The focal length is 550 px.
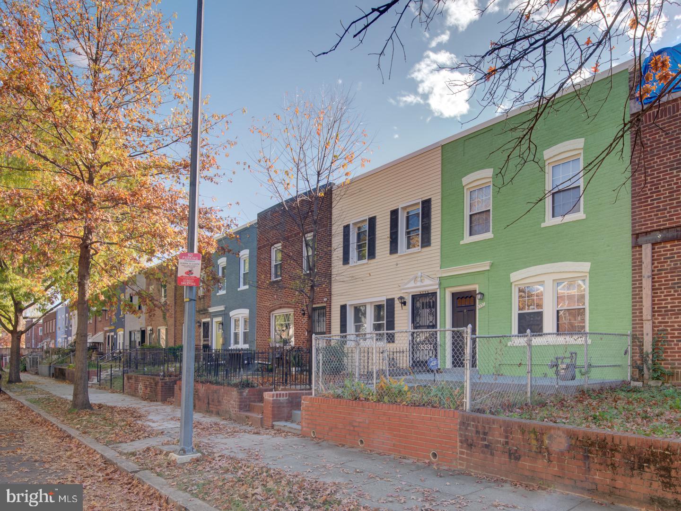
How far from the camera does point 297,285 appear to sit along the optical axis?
57.1ft

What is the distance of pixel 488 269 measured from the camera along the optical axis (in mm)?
13828

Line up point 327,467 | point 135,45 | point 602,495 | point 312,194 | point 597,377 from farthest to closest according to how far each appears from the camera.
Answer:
1. point 312,194
2. point 135,45
3. point 597,377
4. point 327,467
5. point 602,495

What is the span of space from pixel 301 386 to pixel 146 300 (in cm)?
604

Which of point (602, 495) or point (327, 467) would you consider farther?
point (327, 467)

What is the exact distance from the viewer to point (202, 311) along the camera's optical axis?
95.8 ft

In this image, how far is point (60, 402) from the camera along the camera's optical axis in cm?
1684

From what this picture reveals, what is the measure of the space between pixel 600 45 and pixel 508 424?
4.45m

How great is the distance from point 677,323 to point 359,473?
6.73m

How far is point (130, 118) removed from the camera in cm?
1402

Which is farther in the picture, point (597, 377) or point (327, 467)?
point (597, 377)

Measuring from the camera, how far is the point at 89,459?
9.07 m

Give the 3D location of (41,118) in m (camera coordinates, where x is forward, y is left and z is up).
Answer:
(13.25, 7.15, 3.29)

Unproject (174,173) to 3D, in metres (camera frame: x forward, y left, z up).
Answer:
(14.80, 4.45, 2.18)

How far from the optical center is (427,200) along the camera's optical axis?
52.4 feet

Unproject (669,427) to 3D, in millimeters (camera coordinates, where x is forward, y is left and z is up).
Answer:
(6492, -3864, -2017)

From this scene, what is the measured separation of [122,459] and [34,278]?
11.7 meters

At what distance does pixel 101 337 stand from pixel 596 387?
4622cm

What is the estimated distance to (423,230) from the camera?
52.4 ft

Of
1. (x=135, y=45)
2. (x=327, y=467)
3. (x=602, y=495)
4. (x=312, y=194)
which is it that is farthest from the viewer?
(x=312, y=194)

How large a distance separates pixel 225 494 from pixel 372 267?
11.8 metres

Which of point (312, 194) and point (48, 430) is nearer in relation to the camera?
point (48, 430)

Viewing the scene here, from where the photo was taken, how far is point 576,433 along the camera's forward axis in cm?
618
